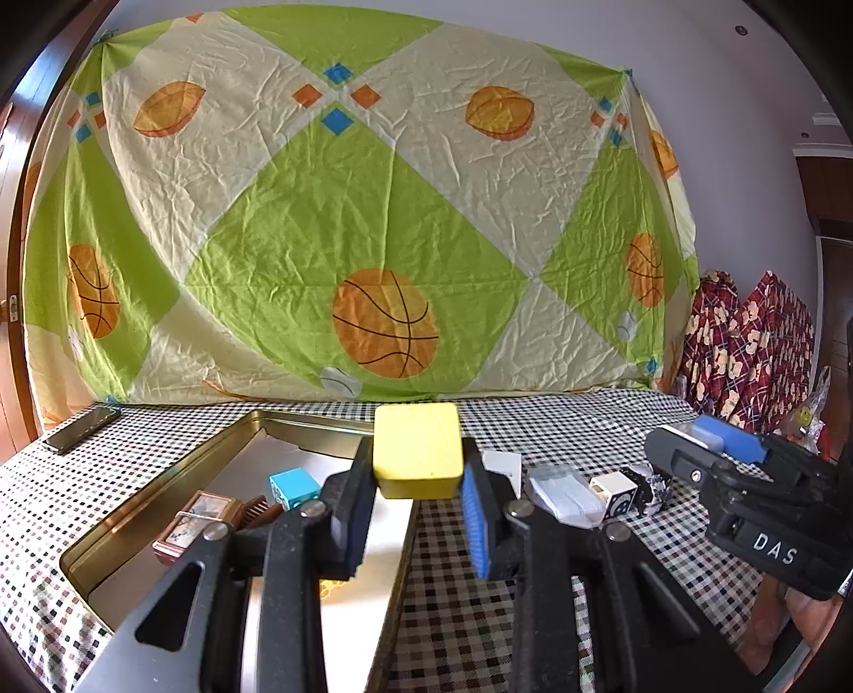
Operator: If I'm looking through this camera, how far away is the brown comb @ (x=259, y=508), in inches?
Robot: Approximately 8.7 in.
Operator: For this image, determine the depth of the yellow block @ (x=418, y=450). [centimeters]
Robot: Maybe 10.4 cm.
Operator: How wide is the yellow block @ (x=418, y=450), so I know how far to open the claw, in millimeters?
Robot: 30 mm, roughly.
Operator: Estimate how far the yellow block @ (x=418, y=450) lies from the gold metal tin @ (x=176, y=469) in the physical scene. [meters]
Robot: About 0.232 m.
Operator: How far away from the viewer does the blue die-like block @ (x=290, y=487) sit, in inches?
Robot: It's roughly 9.0 in from the lens.
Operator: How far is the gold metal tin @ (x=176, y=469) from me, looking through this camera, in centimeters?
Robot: 20.6 cm or so.
